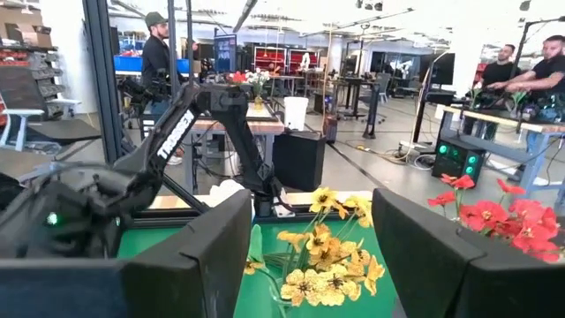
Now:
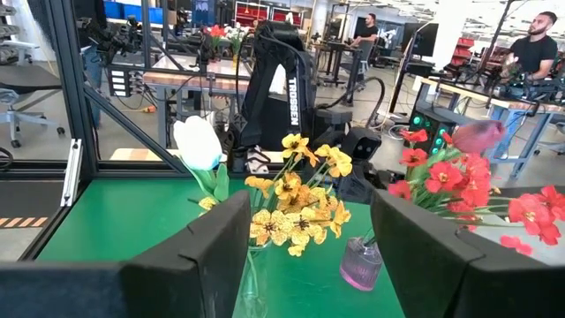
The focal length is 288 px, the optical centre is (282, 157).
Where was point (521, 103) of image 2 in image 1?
[555, 126]
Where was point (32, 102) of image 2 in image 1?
[71, 152]
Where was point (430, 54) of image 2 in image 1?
[450, 82]
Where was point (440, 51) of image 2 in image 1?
[460, 79]
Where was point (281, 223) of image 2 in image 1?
[314, 282]
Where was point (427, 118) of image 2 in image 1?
[454, 147]
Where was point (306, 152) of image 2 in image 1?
[335, 204]
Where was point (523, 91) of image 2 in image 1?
[556, 113]
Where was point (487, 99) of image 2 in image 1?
[517, 123]
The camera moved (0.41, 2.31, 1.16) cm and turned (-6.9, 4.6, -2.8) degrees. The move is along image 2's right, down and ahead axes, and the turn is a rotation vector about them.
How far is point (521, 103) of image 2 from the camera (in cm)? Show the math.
In image 1: (555, 126)
Lens distortion: small
With the camera's turn undone = (555, 126) rotated by (6.9, -4.6, 2.8) degrees = (520, 106)
Shift in y = 106 - 103 = 3 px, too small to triangulate
Depth: about 286.4 cm
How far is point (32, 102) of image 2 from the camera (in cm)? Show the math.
In image 1: (71, 152)
Lens distortion: small
With the camera's turn undone = (71, 152) rotated by (6.9, -4.6, 2.8) degrees = (32, 104)
Shift in y = 104 - 102 = 2 px, too small to triangulate
Depth: about 349.6 cm
